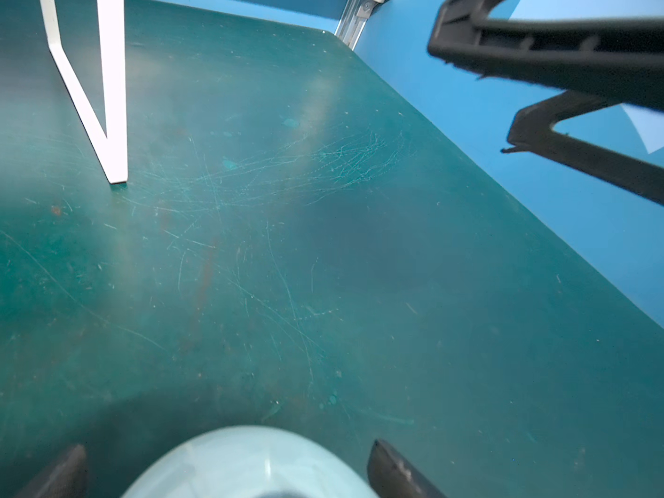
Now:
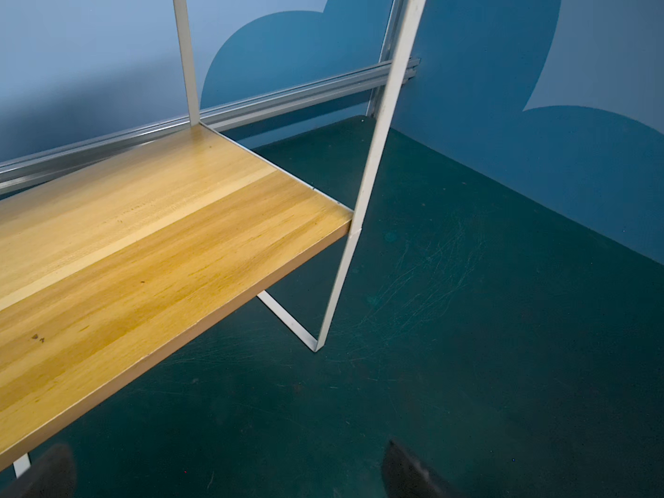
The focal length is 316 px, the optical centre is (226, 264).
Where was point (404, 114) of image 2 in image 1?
[369, 40]
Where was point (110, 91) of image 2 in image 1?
out of view
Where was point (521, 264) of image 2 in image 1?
[425, 195]
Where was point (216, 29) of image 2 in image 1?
out of view
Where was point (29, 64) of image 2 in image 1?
out of view
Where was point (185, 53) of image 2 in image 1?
out of view
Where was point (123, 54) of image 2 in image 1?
out of view
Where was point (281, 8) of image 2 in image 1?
out of view
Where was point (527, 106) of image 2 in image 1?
hidden
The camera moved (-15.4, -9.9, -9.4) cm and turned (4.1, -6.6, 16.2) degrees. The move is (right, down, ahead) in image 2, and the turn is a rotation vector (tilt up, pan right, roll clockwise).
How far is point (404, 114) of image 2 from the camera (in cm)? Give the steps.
Match in image 1: (369, 40)
Lens distortion: small, but non-square pixels can throw off triangulation
Depth by eye ~ 66.5 cm
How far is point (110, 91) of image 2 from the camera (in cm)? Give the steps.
Match in image 1: out of view, so can't triangulate
Depth by eye ~ 47.7 cm
